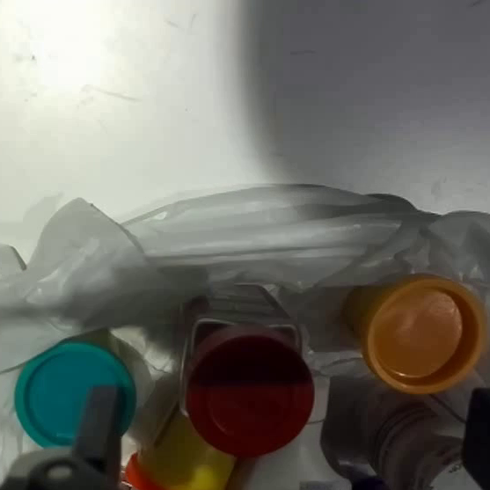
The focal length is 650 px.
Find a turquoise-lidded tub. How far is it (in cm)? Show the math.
Pixel: (65, 397)
Endpoints: (15, 403), (132, 380)
Size in pixels = √((132 - 15)² + (403 - 380)²) = 119 px
True size ≈ 4.9 cm
Distance = focal length × true size / size in pixels = 650 × 4.9 / 119 = 26.8 cm
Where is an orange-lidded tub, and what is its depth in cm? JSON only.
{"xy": [421, 334], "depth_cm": 27.2}
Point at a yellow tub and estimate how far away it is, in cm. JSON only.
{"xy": [184, 467], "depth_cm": 29.2}
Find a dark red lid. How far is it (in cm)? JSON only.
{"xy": [250, 391], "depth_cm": 24.1}
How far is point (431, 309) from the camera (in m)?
0.269
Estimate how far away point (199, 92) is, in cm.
29.5
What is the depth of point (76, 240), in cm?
26.2
